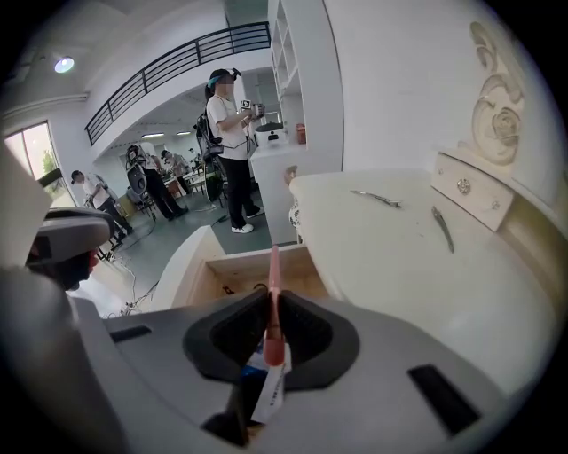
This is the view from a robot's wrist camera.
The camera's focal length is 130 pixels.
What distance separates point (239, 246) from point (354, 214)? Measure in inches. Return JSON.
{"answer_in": 49.2}
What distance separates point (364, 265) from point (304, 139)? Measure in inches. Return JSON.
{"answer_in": 49.9}
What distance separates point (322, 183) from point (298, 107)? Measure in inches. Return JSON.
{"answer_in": 54.2}
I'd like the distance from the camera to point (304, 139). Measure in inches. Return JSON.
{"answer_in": 41.9}
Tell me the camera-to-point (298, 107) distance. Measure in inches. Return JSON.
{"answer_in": 42.1}
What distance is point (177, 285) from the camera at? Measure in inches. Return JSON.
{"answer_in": 5.8}
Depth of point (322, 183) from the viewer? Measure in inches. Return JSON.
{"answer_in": 9.9}
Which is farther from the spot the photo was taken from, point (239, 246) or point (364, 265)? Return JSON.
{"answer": "point (239, 246)"}
